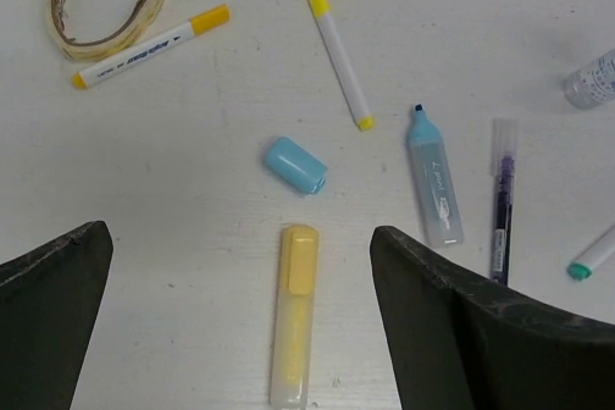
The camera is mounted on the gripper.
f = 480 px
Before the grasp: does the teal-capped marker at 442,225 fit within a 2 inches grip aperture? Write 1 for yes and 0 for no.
1
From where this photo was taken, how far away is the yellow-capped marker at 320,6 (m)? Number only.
0.358
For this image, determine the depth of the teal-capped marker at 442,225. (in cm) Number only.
33.0
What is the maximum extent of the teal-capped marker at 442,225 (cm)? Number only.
10.3
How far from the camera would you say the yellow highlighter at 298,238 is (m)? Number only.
0.316
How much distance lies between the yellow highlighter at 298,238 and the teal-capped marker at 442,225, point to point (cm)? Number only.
10.2
